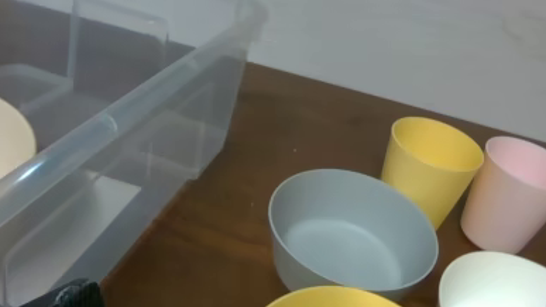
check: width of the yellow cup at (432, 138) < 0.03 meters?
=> no
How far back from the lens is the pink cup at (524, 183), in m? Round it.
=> around 0.34 meters
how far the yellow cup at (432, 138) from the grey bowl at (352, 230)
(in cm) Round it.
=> around 11 centimeters
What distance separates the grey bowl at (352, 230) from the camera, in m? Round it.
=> around 0.37 meters
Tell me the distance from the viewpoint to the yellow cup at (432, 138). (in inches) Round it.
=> around 15 inches
